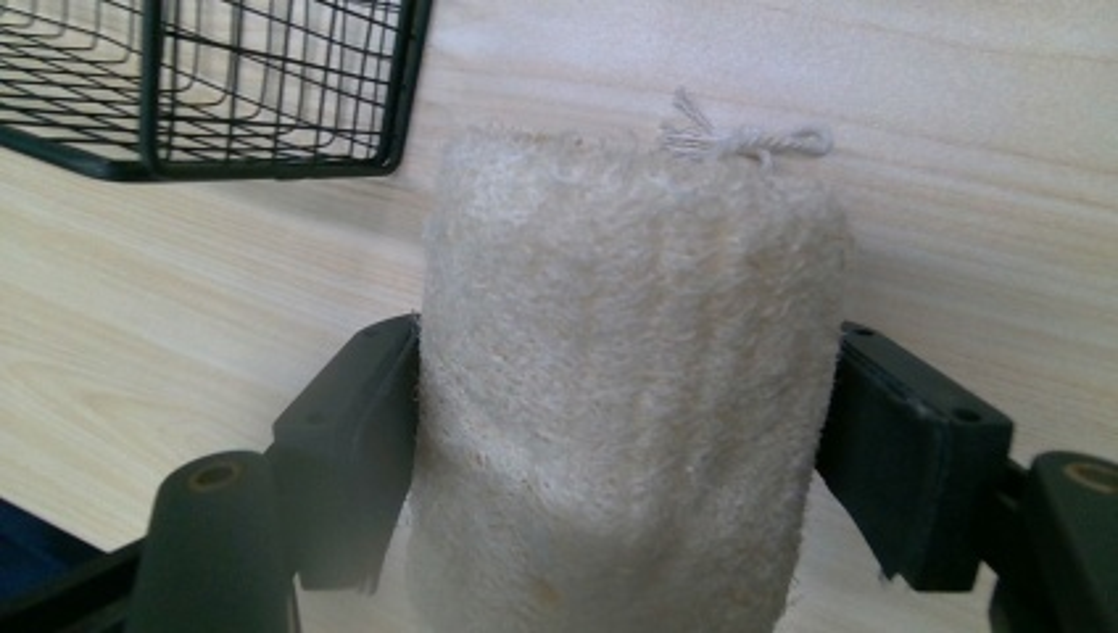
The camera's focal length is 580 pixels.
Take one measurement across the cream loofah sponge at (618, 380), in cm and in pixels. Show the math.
Actual span ≈ 5.4 cm
Endpoints: (422, 369), (828, 392)
Span in pixels = sqrt((828 - 422)^2 + (392 - 369)^2) = 407 px
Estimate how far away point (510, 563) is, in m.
0.076
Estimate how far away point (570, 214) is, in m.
0.064
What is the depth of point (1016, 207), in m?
0.123
